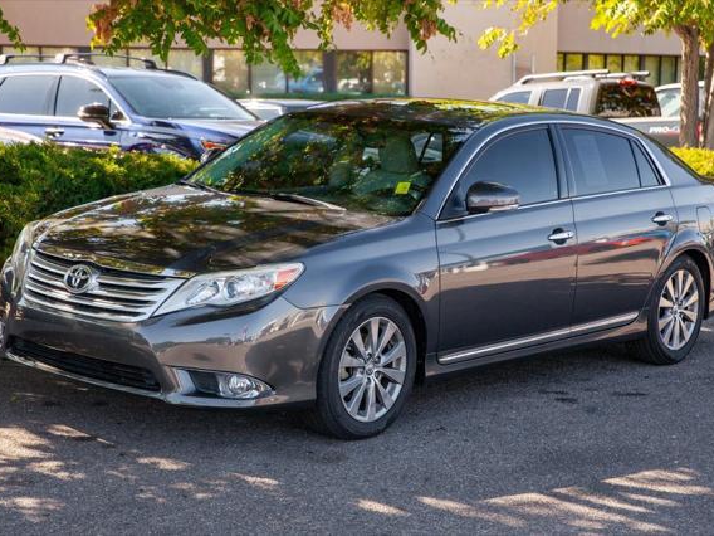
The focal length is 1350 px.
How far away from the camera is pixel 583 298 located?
7881 mm

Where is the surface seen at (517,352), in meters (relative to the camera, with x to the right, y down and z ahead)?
(0.90, 0.48, 7.58)

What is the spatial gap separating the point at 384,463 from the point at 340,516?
83 cm

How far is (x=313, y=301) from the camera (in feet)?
20.9

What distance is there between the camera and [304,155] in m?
7.73

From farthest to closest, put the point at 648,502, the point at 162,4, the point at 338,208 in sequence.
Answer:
the point at 162,4 → the point at 338,208 → the point at 648,502

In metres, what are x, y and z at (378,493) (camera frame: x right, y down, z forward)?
(0.10, 0.99, 5.89)

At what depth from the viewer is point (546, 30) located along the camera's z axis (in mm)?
42550

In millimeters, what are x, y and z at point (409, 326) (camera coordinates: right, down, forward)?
(266, 298, 6869)

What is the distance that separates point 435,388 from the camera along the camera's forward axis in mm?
7919

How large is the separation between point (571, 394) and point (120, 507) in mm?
3231

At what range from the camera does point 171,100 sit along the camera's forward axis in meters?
14.3

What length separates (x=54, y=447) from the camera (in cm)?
644

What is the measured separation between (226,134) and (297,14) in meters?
5.17

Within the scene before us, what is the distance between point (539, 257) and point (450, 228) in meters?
0.70

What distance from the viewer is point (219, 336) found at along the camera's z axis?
621cm

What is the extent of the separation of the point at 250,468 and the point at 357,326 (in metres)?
0.89

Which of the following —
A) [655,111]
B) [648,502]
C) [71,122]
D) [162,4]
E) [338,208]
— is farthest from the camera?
[655,111]

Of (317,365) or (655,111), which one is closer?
(317,365)

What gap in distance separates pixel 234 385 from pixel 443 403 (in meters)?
1.65

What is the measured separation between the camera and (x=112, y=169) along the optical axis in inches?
377

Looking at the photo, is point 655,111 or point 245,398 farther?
point 655,111

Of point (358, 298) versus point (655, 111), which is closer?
point (358, 298)
